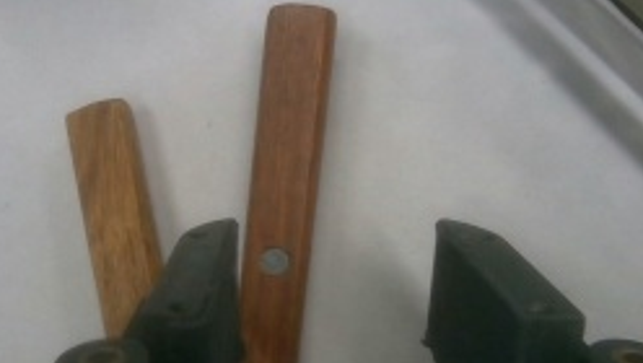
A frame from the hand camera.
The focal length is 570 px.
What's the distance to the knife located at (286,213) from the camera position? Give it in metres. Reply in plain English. Looks like 0.12 meters.
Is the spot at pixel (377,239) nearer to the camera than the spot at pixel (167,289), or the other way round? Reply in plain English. That would be the spot at pixel (167,289).
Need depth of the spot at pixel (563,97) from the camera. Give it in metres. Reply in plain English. It's roughly 0.14 meters from the lens.
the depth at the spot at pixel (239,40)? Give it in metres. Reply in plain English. Estimated at 0.15 meters.
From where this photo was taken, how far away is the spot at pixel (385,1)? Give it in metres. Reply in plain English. That's 0.15 meters.
